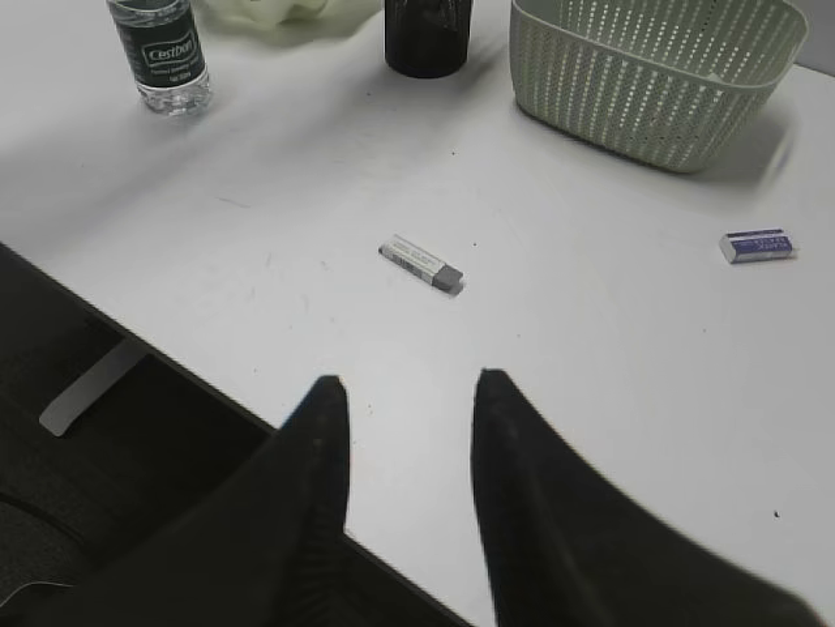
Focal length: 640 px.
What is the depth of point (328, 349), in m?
0.397
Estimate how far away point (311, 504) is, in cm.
8.2
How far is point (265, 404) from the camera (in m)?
0.374
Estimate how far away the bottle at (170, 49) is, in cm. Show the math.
Actual span ≈ 5.7 cm
Edges: (128, 62), (199, 41)
Apparent span = √((199 − 128)² + (62 − 41)²) = 74 px
Distance from the camera = focal length × actual span / apparent span = 640 × 5.7 / 74 = 49.3 cm
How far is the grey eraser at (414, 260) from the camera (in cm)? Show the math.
Actual span ≈ 6.2 cm
Edges: (385, 243), (462, 288)
Apparent span = √((462 − 385)² + (288 − 243)²) = 89 px
Distance from the camera = focal length × actual span / apparent span = 640 × 6.2 / 89 = 44.6 cm
